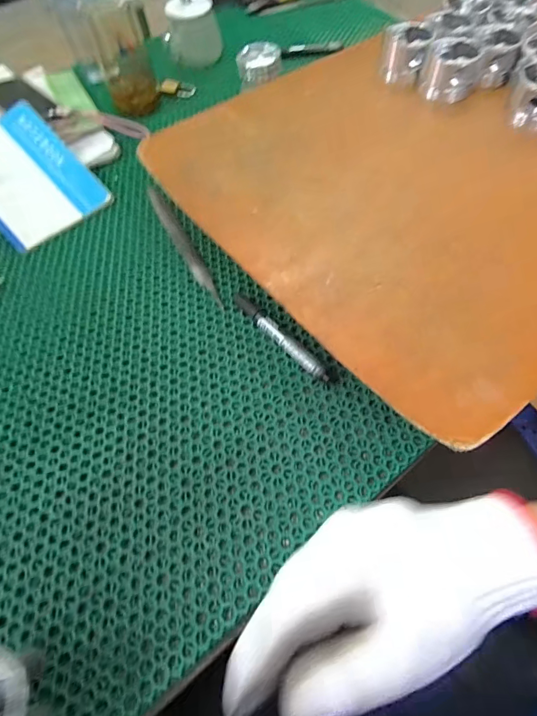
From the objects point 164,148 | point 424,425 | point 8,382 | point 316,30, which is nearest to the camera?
point 424,425

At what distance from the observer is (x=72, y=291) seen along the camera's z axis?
1.511 feet

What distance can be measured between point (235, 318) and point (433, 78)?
1.357 ft

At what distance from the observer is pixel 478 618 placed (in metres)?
0.161

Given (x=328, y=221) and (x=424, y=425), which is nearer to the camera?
(x=424, y=425)

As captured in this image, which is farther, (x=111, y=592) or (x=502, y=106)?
(x=502, y=106)

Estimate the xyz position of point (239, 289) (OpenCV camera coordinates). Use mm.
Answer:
(-33, -82, 443)

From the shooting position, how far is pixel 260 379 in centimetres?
39.0

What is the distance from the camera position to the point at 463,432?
0.918ft

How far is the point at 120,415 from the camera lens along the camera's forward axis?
0.382 meters

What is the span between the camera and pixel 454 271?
1.138 ft

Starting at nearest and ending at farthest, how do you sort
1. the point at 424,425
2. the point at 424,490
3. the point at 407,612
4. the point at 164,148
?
the point at 407,612 → the point at 424,425 → the point at 164,148 → the point at 424,490

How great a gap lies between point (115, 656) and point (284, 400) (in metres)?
0.235

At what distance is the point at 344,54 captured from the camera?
50.7 cm

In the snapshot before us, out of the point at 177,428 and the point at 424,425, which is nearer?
the point at 424,425

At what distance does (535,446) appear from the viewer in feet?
3.130

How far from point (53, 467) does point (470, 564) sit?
0.345 meters

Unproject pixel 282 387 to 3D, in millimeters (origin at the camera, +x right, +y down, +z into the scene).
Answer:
(15, 29, 385)

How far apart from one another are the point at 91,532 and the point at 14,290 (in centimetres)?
30.4

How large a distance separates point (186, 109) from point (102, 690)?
0.745m

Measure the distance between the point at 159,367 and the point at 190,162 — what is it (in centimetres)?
25.3

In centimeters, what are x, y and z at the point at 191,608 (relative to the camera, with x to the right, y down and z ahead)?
(-5.8, 19.3, 30.6)

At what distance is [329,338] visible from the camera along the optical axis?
0.324m
